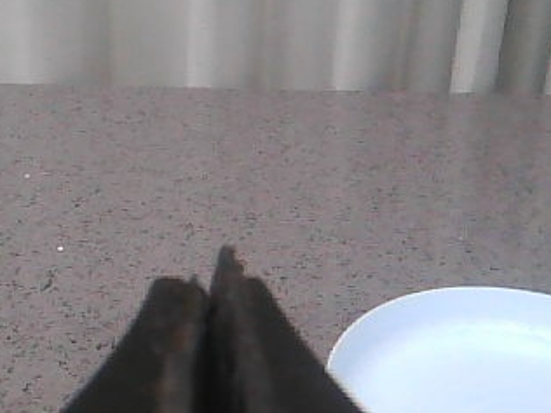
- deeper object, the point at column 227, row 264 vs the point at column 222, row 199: the point at column 222, row 199
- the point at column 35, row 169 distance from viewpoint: 60.6 cm
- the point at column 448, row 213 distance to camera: 57.8 cm
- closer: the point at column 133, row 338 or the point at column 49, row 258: the point at column 133, row 338
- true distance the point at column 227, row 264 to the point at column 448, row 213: 46.6 cm
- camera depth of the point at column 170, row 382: 8.9 cm
